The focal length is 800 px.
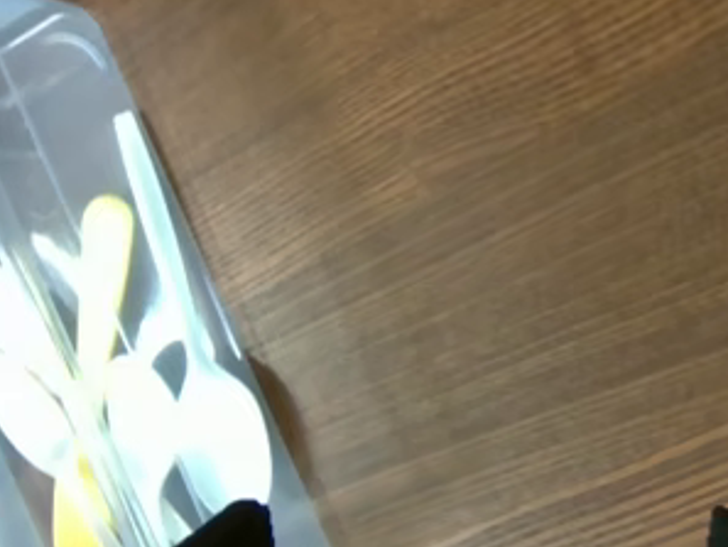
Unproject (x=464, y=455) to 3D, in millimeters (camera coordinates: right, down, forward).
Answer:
(38, 68, 296)

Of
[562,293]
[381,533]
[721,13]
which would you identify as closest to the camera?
[721,13]

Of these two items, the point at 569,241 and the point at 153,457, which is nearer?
the point at 569,241

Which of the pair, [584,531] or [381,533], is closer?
[584,531]

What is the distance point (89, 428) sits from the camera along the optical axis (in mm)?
343

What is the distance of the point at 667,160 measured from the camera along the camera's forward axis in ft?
0.84

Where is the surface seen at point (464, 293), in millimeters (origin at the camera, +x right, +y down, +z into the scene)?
(37, 7, 289)

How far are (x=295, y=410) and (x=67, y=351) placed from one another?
3.95 inches

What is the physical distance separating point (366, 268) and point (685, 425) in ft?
0.42

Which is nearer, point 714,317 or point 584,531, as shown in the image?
point 714,317

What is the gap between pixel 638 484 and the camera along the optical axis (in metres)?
0.27

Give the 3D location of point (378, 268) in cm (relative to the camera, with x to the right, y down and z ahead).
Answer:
(0.7, -0.2, 30.1)

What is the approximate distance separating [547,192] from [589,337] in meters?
0.05

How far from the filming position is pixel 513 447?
0.29m

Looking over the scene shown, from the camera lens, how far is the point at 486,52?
0.28 m

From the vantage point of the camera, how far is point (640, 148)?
25.8 centimetres

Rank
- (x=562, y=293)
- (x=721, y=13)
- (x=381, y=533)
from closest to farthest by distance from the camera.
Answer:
1. (x=721, y=13)
2. (x=562, y=293)
3. (x=381, y=533)

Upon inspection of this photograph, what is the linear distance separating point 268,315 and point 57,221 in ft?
0.33

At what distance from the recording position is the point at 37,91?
0.34 metres

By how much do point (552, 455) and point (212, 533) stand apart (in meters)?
0.22

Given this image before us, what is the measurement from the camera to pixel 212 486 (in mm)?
322

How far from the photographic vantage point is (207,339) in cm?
32.5
